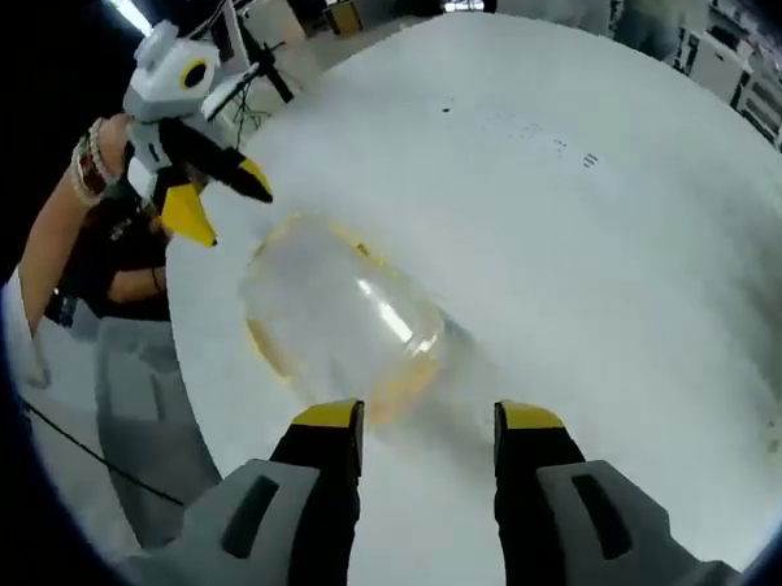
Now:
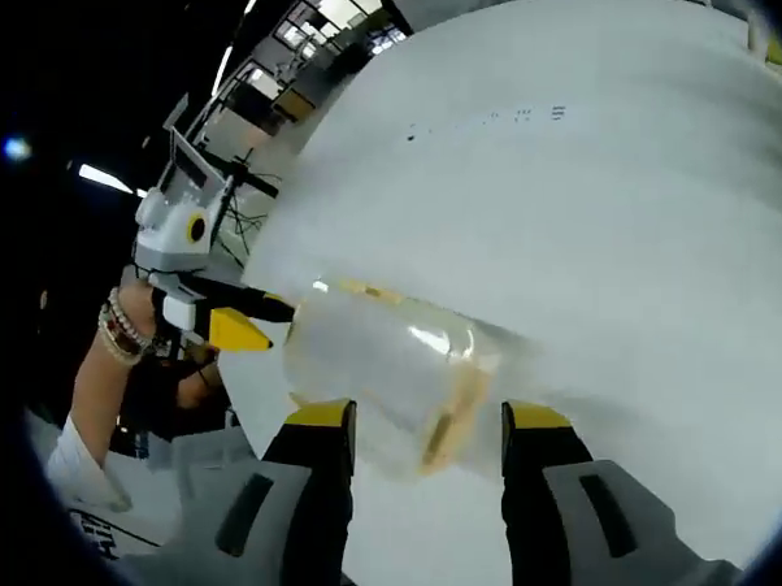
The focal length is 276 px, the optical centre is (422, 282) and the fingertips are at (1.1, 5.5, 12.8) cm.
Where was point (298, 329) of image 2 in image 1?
[270, 250]
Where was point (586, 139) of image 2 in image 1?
[601, 198]
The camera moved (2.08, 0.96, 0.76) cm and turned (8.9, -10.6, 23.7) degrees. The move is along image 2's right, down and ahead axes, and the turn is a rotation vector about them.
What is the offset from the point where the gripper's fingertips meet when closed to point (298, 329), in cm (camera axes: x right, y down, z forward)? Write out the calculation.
Match in image 1: (270, 250)
Lens distortion: too large to triangulate
Depth ≈ 22.8 cm
Right of the camera ≈ -11.2 cm
Down from the camera ≈ 4.2 cm
Offset = (right, down, depth) − fingertips = (-11.2, 4.2, 22.8) − (1.1, 5.5, 12.8) = (-12.3, -1.3, 10.0) cm
Between the fingers? no
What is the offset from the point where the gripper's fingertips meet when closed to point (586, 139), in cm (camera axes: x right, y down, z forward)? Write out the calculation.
Match in image 1: (601, 198)
Lens distortion: too large to triangulate
Depth ≈ 20.3 cm
Right of the camera ≈ 15.7 cm
Down from the camera ≈ -13.7 cm
Offset = (right, down, depth) − fingertips = (15.7, -13.7, 20.3) − (1.1, 5.5, 12.8) = (14.6, -19.2, 7.5) cm
Between the fingers? no
